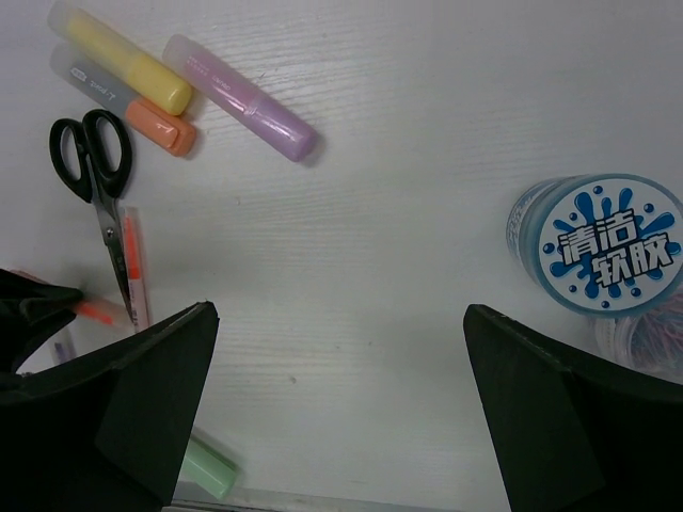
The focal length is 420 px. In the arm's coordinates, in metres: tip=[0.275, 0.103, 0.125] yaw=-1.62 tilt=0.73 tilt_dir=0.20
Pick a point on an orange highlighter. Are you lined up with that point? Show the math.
Orange highlighter: pixel (169, 132)
Spot straight below the gripper: (382, 257)
Gap right in the picture ≈ -0.139 m
Gap up in the picture ≈ 0.081 m
Picture right, in the arm's axes = (cos(yaw), sin(yaw)) = (cos(-1.62), sin(-1.62)) = (-0.049, -0.999)
Picture up, in the arm's axes = (-sin(yaw), cos(yaw)) = (0.999, -0.049)
Move = gap right × picture right + gap up × picture up = -0.139 × (-0.049, -0.999) + 0.081 × (0.999, -0.049) = (0.088, 0.135) m
Goal = tip + move = (0.275, 0.103) + (0.088, 0.135) = (0.363, 0.238) m
Length of the move = √(0.088² + 0.135²) = 0.161 m
Lined up (within 0.02 m)? 0.161 ≥ 0.02, so no
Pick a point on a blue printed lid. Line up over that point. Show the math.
Blue printed lid: pixel (610, 235)
Spot straight below the gripper: (382, 257)
Gap right in the picture ≈ 0.107 m
Gap up in the picture ≈ 0.023 m
Picture right, in the arm's axes = (cos(yaw), sin(yaw)) = (cos(-1.62), sin(-1.62)) = (-0.049, -0.999)
Picture up, in the arm's axes = (-sin(yaw), cos(yaw)) = (0.999, -0.049)
Move = gap right × picture right + gap up × picture up = 0.107 × (-0.049, -0.999) + 0.023 × (0.999, -0.049) = (0.018, -0.108) m
Goal = tip + move = (0.275, 0.103) + (0.018, -0.108) = (0.293, -0.005) m
Length of the move = √(0.018² + (-0.108)²) = 0.109 m
Lined up before moving (within 0.02 m)? 0.109 ≥ 0.02, so no
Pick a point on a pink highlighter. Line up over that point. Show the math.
Pink highlighter: pixel (224, 85)
Spot straight below the gripper: (382, 257)
Gap right in the picture ≈ -0.098 m
Gap up in the picture ≈ 0.108 m
Picture right, in the arm's axes = (cos(yaw), sin(yaw)) = (cos(-1.62), sin(-1.62)) = (-0.049, -0.999)
Picture up, in the arm's axes = (-sin(yaw), cos(yaw)) = (0.999, -0.049)
Move = gap right × picture right + gap up × picture up = -0.098 × (-0.049, -0.999) + 0.108 × (0.999, -0.049) = (0.113, 0.093) m
Goal = tip + move = (0.275, 0.103) + (0.113, 0.093) = (0.388, 0.196) m
Length of the move = √(0.113² + 0.093²) = 0.146 m
Lined up before moving (within 0.02 m)? 0.146 ≥ 0.02, so no
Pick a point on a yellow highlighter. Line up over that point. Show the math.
Yellow highlighter: pixel (96, 40)
Spot straight below the gripper: (382, 257)
Gap right in the picture ≈ -0.191 m
Gap up in the picture ≈ 0.144 m
Picture right, in the arm's axes = (cos(yaw), sin(yaw)) = (cos(-1.62), sin(-1.62)) = (-0.049, -0.999)
Picture up, in the arm's axes = (-sin(yaw), cos(yaw)) = (0.999, -0.049)
Move = gap right × picture right + gap up × picture up = -0.191 × (-0.049, -0.999) + 0.144 × (0.999, -0.049) = (0.153, 0.184) m
Goal = tip + move = (0.275, 0.103) + (0.153, 0.184) = (0.428, 0.287) m
Length of the move = √(0.153² + 0.184²) = 0.239 m
Lined up before moving (within 0.02 m)? 0.239 ≥ 0.02, so no
